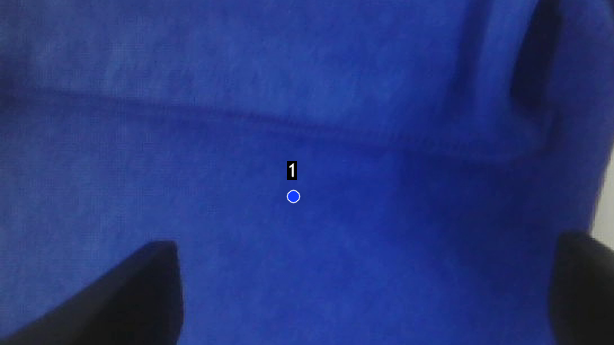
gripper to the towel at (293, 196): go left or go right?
left
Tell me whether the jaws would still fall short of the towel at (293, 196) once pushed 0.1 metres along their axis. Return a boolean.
false
